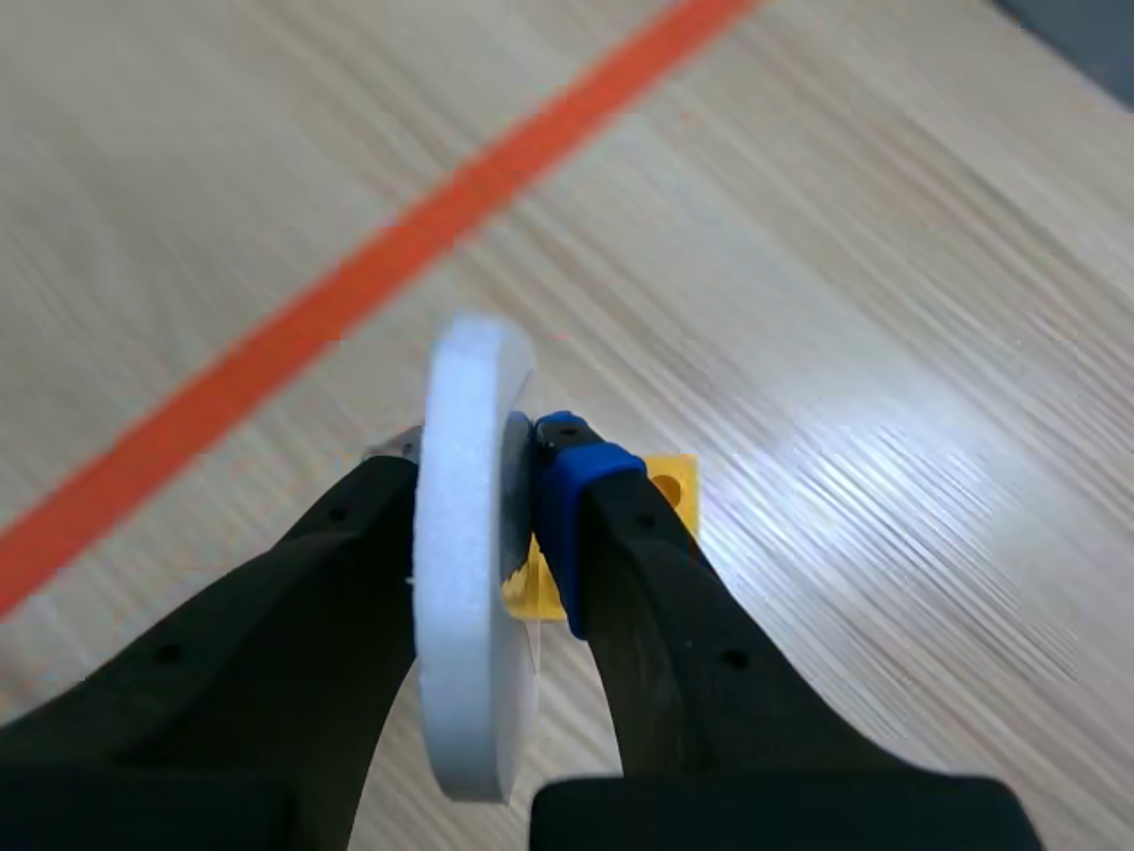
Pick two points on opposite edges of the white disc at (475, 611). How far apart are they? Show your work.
True size: about 6.1 cm
Endpoints: (471, 318), (478, 800)
Size in the image = sqrt((478 - 471)^2 + (800 - 318)^2) = 482 px
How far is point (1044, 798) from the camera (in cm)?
20.0
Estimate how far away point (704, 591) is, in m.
0.076
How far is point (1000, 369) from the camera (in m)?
0.240
